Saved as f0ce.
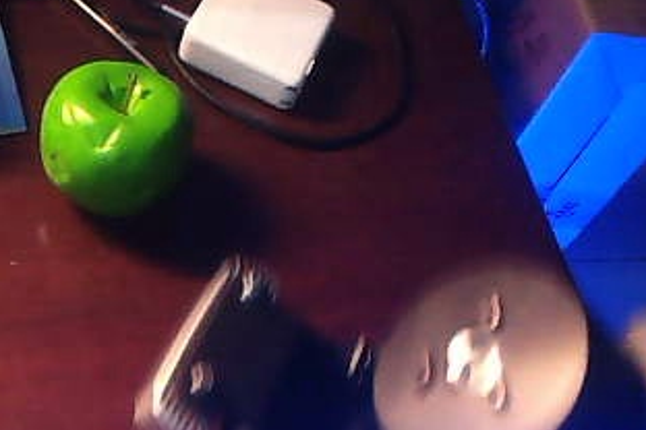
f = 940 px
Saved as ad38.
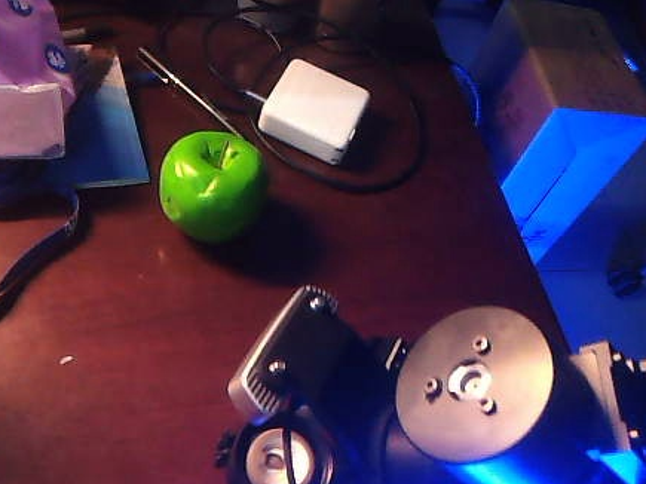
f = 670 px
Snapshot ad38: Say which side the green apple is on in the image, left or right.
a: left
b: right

a

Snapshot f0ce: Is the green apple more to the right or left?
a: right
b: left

b

